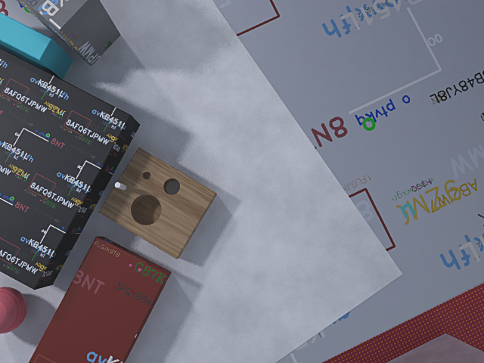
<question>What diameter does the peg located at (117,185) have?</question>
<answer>5 millimetres.</answer>
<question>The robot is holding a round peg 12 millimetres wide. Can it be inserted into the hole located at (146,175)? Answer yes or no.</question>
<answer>No.</answer>
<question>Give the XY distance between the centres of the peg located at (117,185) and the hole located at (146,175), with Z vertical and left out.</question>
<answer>23 millimetres.</answer>
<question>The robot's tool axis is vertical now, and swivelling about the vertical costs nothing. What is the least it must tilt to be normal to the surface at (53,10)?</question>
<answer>0°.</answer>
